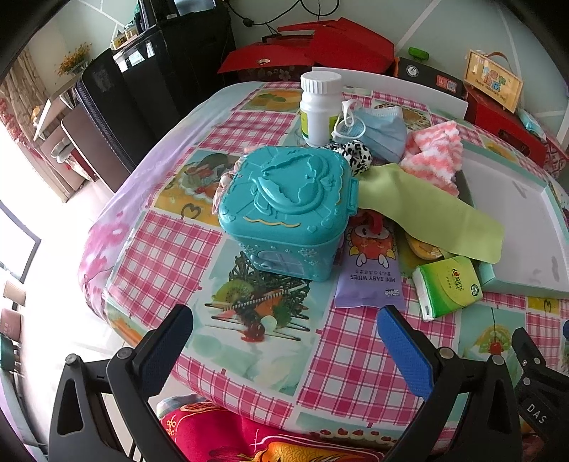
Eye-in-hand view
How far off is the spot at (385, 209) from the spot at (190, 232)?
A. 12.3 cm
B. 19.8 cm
B
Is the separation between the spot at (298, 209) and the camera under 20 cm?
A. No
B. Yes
B
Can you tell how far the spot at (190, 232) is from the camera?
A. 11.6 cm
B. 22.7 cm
B
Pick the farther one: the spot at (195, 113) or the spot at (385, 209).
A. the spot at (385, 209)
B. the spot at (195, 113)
B
